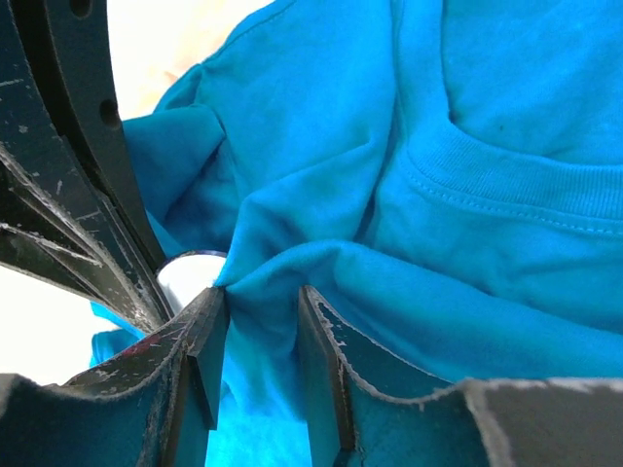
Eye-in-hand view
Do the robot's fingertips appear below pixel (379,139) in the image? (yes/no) yes
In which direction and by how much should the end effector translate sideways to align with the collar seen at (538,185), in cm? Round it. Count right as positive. +9
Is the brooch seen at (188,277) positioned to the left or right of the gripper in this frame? left
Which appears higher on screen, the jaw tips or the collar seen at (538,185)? the collar seen at (538,185)
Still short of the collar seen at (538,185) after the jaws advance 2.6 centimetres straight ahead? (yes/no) no
